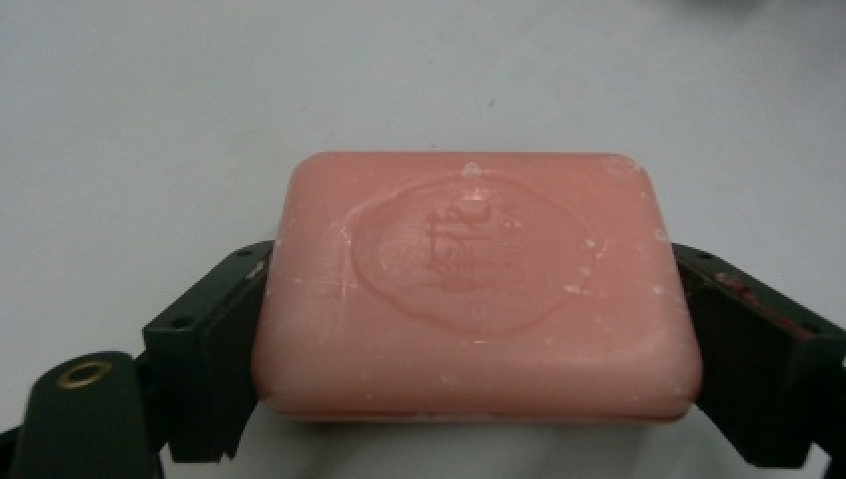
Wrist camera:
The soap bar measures 2 inches across.
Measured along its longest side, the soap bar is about 3 inches.
